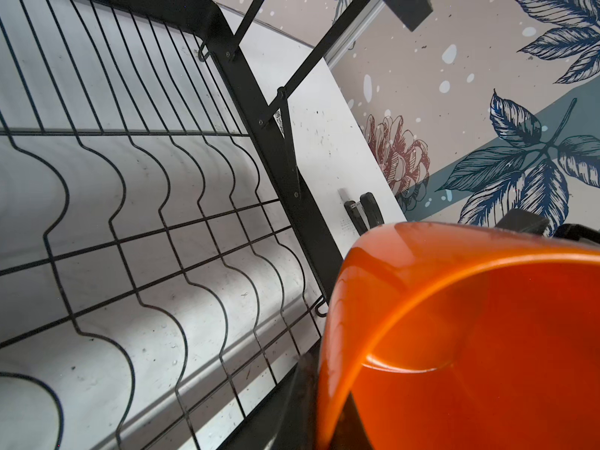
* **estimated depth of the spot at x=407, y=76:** 59.8 centimetres.
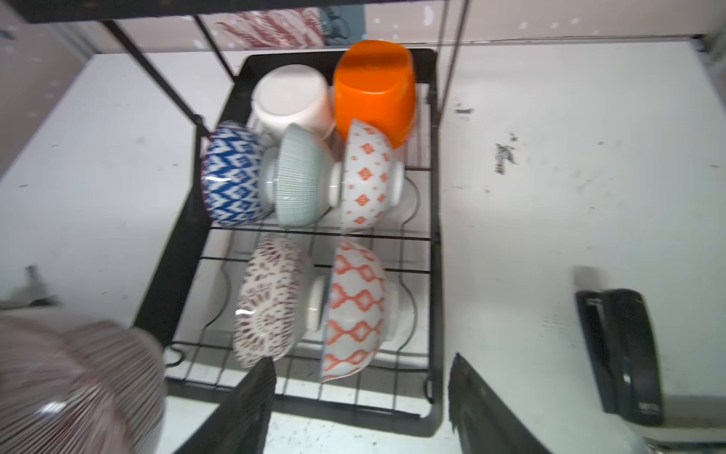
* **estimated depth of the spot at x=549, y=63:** 40.5 centimetres.
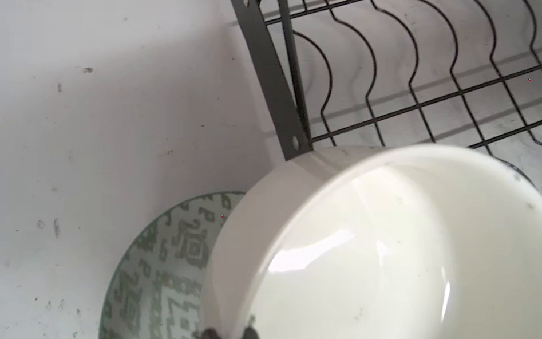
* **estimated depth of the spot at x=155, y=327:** 19.8 centimetres.
